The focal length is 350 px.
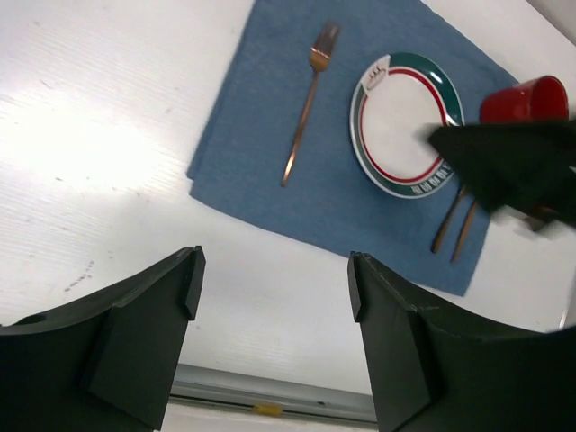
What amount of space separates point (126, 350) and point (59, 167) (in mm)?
336

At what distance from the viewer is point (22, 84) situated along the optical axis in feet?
1.102

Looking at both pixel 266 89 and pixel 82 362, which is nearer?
pixel 82 362

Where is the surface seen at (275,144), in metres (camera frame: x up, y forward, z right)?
(0.091, 0.431, -0.015)

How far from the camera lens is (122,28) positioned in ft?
1.196

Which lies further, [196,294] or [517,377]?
[196,294]

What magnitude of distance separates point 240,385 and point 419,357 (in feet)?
1.377

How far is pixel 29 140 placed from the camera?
341mm

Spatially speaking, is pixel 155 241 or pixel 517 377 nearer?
pixel 517 377

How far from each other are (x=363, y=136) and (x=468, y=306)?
34.6 cm

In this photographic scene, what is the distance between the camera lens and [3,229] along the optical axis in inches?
13.32

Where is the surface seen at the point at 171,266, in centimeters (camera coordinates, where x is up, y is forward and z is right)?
(-1.6, 12.2, -4.0)

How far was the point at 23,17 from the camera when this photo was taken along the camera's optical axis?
1.091 ft

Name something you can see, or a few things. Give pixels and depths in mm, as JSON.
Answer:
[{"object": "fork", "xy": [307, 112], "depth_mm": 442}]

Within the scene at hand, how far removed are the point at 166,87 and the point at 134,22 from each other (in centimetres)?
7.2

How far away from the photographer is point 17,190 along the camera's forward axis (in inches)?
13.40

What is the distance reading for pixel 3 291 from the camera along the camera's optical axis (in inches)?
13.46

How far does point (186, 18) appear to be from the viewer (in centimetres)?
38.7
